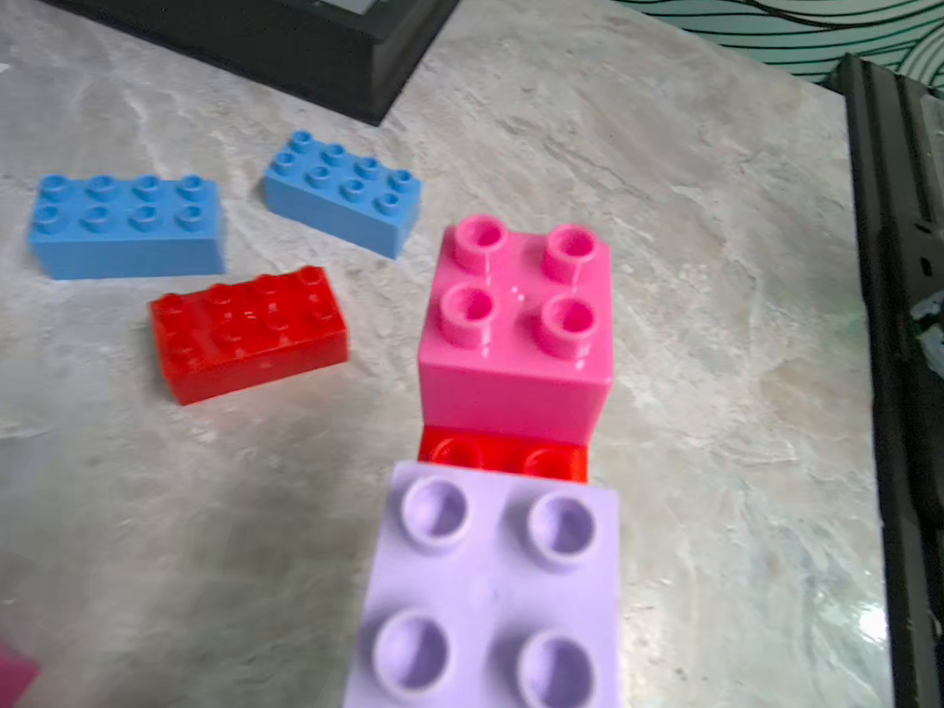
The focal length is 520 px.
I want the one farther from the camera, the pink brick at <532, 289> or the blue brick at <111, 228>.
blue brick

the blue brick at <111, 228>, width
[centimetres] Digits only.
3.6

